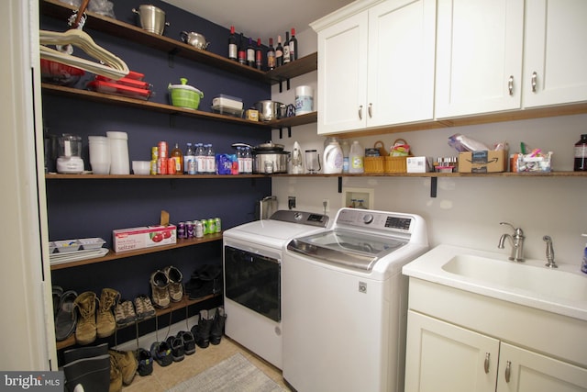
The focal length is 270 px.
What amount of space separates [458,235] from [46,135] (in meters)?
2.51

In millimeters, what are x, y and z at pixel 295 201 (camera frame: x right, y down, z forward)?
(23, 54, 2641)

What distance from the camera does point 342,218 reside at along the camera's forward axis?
1.98 meters

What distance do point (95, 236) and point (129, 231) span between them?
0.74 feet

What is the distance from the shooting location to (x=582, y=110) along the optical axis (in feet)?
4.07

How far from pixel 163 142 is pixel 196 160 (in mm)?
258

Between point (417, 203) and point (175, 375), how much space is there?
2.04 meters

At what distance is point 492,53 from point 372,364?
5.16 feet

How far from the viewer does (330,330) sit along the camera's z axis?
4.74 feet

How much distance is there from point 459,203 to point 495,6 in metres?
1.01

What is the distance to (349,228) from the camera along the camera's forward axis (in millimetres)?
1925

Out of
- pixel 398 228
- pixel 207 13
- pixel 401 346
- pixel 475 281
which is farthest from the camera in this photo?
pixel 207 13

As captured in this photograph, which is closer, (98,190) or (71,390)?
(71,390)

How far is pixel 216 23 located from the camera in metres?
2.35

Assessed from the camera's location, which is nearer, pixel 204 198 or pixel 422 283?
pixel 422 283

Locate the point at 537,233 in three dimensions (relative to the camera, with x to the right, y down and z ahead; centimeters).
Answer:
(129, 20, 142)

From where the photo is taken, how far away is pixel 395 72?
1.55m

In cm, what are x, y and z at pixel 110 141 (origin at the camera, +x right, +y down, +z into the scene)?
(-118, -35, 172)

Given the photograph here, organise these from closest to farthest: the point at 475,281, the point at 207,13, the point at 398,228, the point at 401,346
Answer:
the point at 475,281 → the point at 401,346 → the point at 398,228 → the point at 207,13

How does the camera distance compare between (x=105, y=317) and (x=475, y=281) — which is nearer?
(x=475, y=281)

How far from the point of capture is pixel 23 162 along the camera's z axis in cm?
58

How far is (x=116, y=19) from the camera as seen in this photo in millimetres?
1702

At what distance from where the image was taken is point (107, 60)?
3.35 ft
